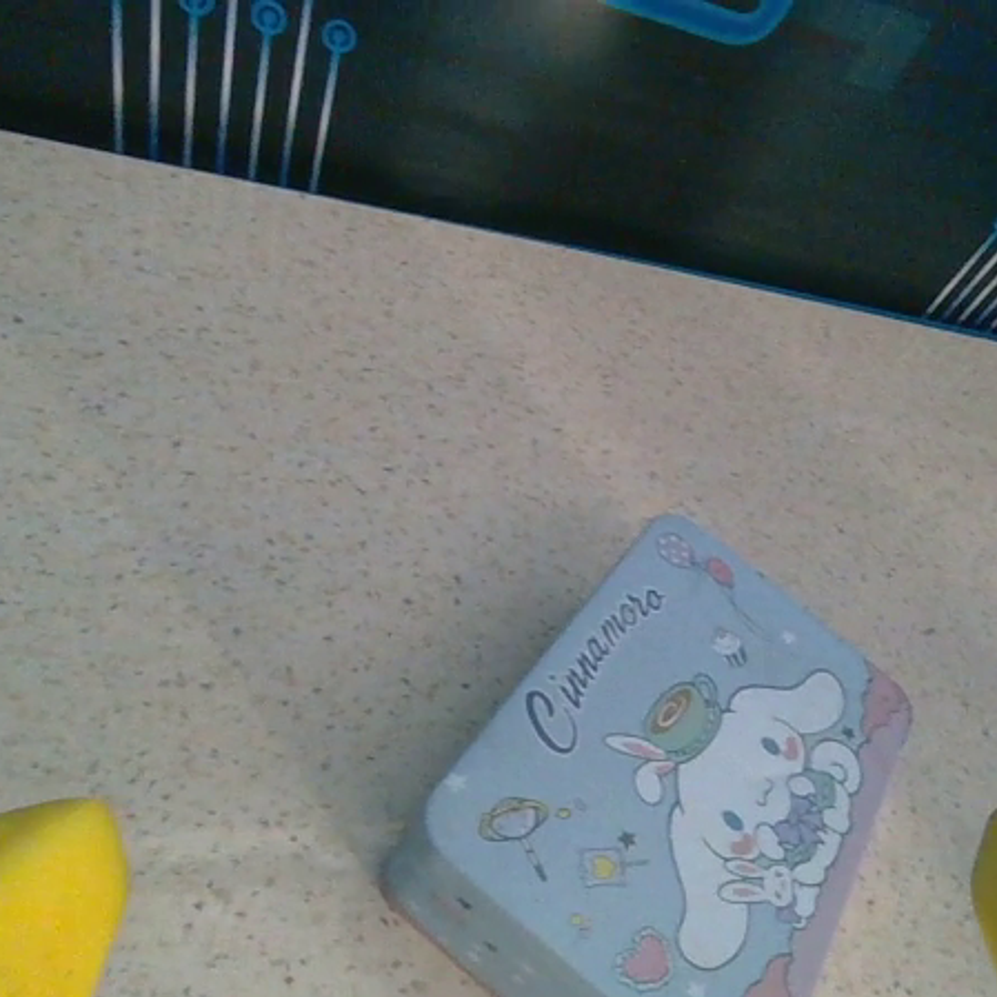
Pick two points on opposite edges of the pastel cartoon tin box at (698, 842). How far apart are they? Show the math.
Actual size ≈ 12.7 cm
Edge pixels: (513, 695), (829, 947)
Apparent size = sqrt((829 - 513)^2 + (947 - 695)^2) = 404 px
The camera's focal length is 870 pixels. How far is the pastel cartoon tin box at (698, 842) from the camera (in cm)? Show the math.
Depth = focal length * actual size / apparent size = 870 * 12.7 / 404 = 27.3 cm
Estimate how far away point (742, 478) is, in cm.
50.4
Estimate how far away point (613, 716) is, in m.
0.291
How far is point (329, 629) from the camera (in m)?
0.358
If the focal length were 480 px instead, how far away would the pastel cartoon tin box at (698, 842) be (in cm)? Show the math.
Depth = focal length * actual size / apparent size = 480 * 12.7 / 404 = 15.1 cm
